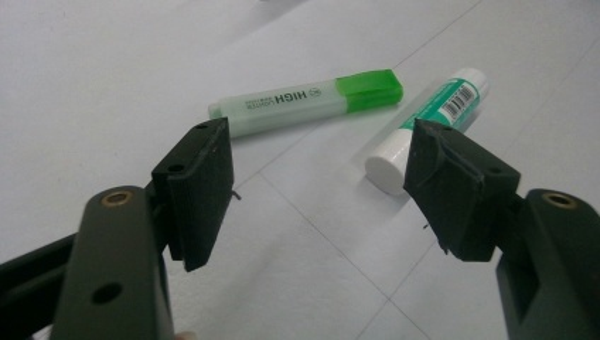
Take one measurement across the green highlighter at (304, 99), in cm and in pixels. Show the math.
True span ≈ 2.2 cm
Edges: (302, 85), (309, 120)
Apparent span = √((309 - 302)² + (120 - 85)²) = 36 px
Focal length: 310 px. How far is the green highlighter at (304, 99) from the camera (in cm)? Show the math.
Depth = focal length · true span / apparent span = 310 · 2.2 / 36 = 18.9 cm
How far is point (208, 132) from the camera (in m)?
0.099
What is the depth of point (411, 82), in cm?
21.4
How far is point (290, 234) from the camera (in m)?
0.155
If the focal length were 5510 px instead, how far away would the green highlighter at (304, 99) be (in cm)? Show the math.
Depth = focal length · true span / apparent span = 5510 · 2.2 / 36 = 336.7 cm
